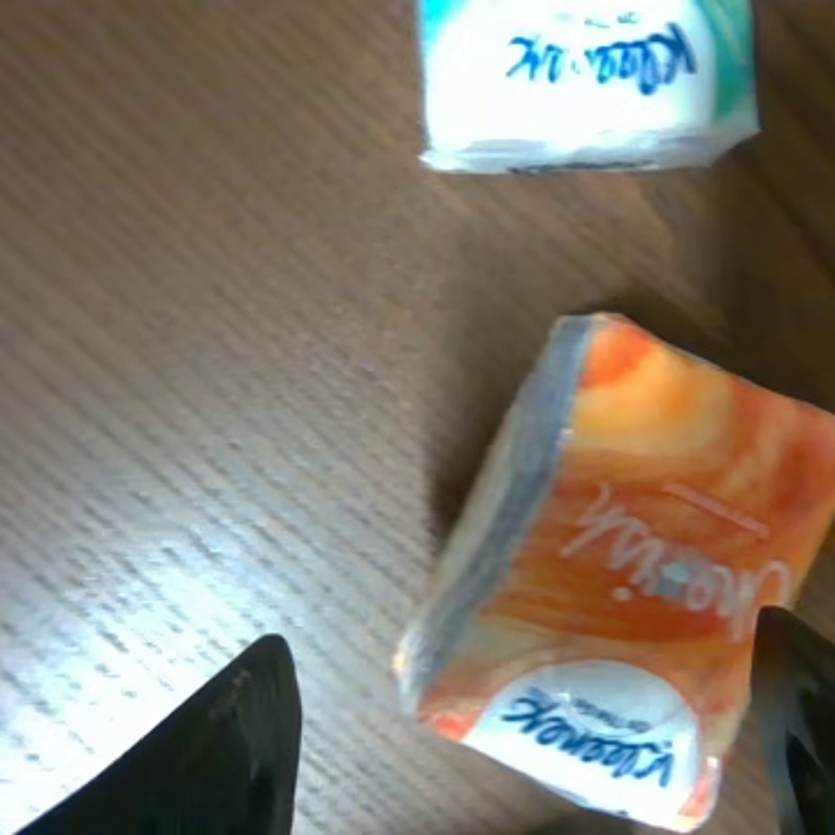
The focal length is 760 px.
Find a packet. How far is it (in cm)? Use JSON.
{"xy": [662, 485], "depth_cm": 11.2}
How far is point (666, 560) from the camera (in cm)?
11.2
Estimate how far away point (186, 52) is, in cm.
13.5
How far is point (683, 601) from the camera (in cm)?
11.3
